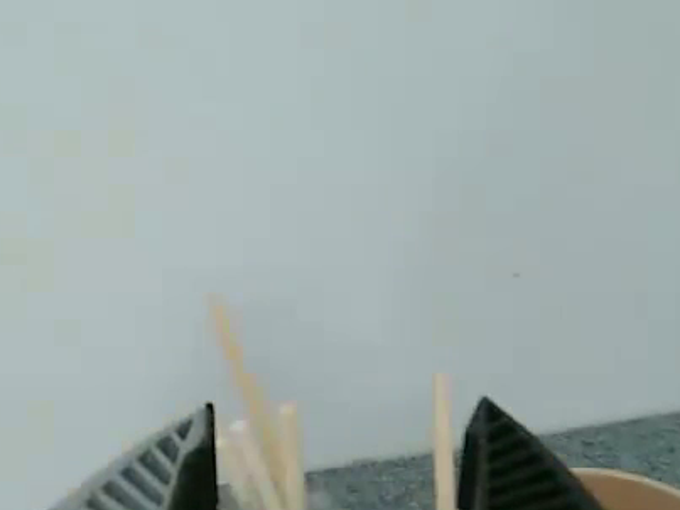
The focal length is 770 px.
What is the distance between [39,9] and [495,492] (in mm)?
285

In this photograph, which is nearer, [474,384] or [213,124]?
[213,124]

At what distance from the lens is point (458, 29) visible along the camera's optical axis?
369 mm

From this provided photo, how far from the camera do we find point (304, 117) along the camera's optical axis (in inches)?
14.74

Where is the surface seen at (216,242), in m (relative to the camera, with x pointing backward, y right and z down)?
(-0.403, -0.065, -0.007)

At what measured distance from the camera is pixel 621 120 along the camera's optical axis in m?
0.42

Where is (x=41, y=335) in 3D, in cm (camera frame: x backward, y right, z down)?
(-40.2, -16.0, 4.3)

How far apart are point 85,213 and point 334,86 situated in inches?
5.34

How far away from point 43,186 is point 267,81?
0.12 m

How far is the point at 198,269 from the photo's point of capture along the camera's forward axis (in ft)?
1.35

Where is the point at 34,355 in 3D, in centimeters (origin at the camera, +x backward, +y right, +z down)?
(-40.6, -16.6, 5.4)

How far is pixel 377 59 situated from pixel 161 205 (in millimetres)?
126

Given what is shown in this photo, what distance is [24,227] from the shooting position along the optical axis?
0.36 meters

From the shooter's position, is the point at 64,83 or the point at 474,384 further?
the point at 474,384

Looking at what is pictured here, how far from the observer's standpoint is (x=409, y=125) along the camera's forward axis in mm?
392

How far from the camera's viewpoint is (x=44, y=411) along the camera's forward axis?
42.1 cm

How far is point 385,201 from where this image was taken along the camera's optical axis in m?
0.41

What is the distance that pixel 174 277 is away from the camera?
40.9 centimetres

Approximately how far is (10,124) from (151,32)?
74 millimetres

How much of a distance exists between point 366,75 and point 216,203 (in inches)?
3.83
